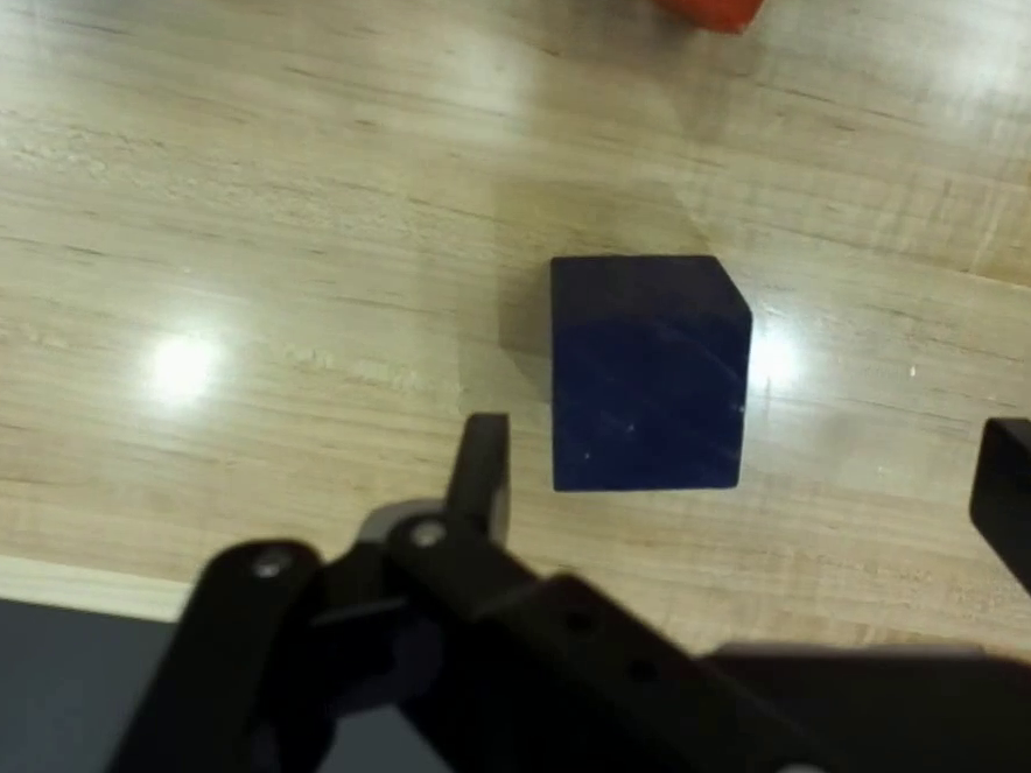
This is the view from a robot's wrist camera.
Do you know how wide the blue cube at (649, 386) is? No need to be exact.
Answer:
0.05 meters
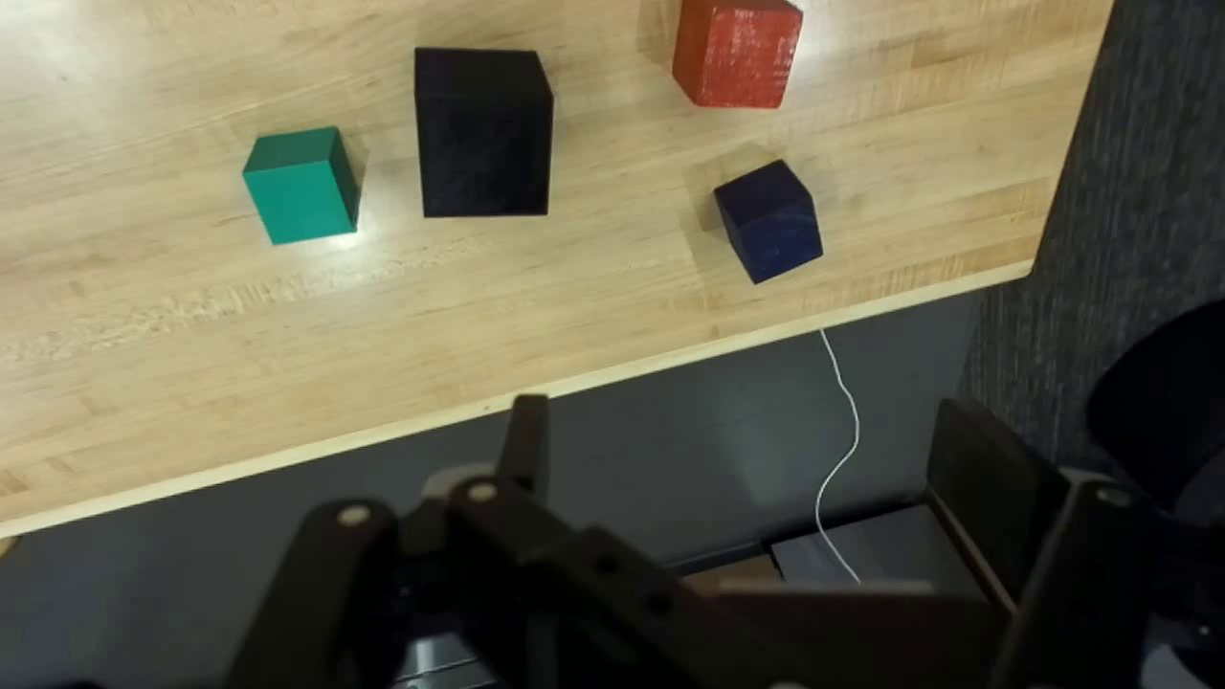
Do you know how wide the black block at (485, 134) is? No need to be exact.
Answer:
0.06 meters
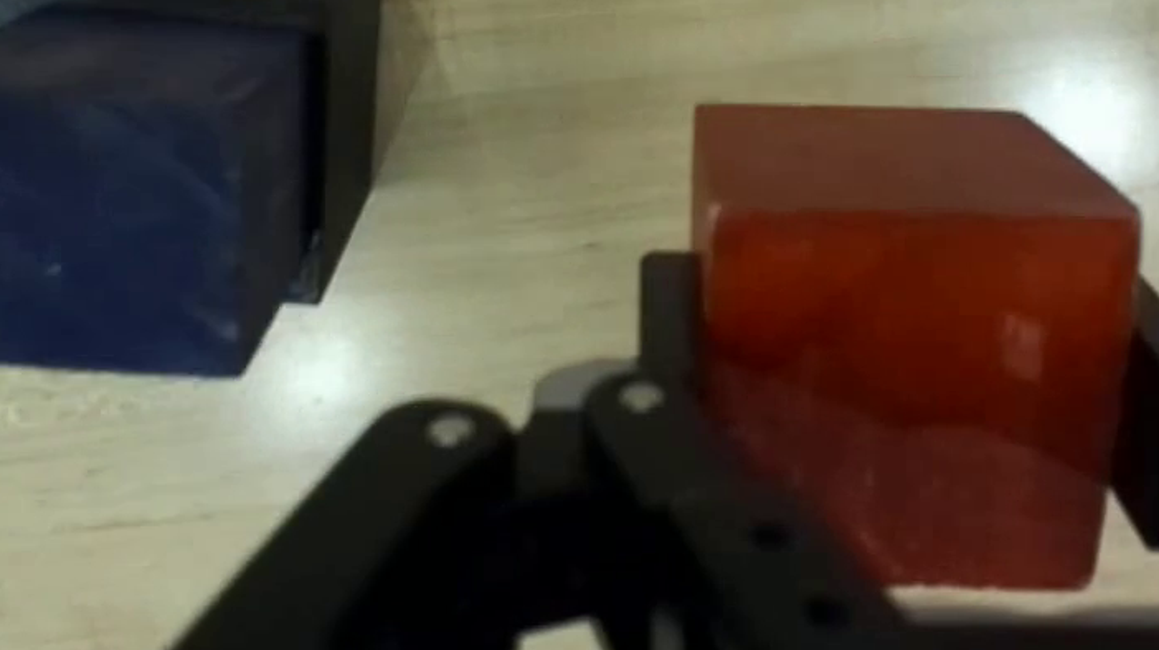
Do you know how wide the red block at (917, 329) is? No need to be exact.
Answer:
0.05 meters
